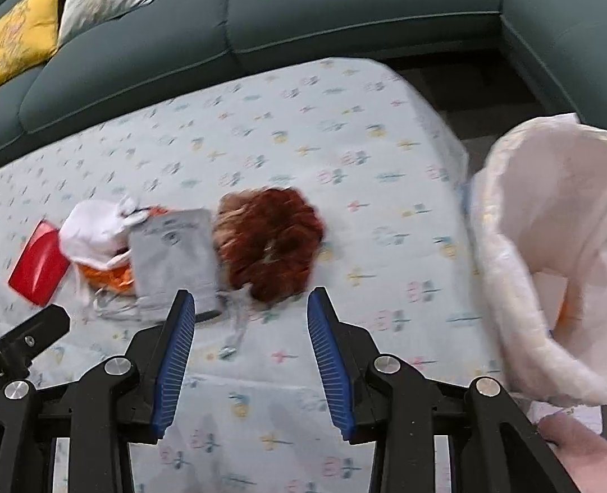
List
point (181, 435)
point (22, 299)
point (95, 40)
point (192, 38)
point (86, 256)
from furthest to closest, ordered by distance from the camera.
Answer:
point (95, 40) → point (192, 38) → point (22, 299) → point (86, 256) → point (181, 435)

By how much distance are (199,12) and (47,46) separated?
662mm

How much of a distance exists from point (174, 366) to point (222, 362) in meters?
0.169

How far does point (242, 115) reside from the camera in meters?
0.371

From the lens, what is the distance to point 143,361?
0.083 meters

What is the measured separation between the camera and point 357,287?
25.6 cm

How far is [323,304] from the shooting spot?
11.4cm

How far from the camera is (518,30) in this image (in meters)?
0.556

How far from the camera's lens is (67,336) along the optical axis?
10.93 inches

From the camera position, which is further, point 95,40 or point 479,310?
point 95,40

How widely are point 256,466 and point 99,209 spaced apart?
27.4 centimetres

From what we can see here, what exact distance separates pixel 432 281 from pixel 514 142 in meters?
0.142

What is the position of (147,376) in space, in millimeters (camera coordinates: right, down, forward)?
(-38, 34, 77)

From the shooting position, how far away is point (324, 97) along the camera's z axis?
35.9 cm

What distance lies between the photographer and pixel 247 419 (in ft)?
0.733

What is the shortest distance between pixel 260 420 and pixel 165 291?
0.410ft

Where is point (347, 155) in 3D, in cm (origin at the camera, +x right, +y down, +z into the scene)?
(4.2, -8.4, 31.4)

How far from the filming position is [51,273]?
300 mm

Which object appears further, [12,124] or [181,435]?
[12,124]

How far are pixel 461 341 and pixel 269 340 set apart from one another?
0.138m

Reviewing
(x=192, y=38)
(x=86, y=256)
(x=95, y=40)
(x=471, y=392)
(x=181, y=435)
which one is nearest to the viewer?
(x=471, y=392)

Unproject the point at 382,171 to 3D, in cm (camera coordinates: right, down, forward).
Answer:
(7.0, -6.4, 29.8)

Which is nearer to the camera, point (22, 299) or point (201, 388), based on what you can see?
point (201, 388)
